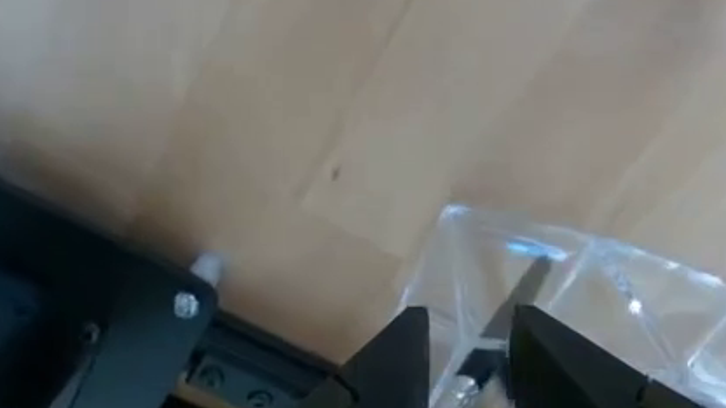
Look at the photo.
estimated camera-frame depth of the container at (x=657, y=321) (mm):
206
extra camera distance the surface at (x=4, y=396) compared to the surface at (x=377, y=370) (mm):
101
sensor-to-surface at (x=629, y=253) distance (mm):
196
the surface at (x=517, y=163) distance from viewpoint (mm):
183
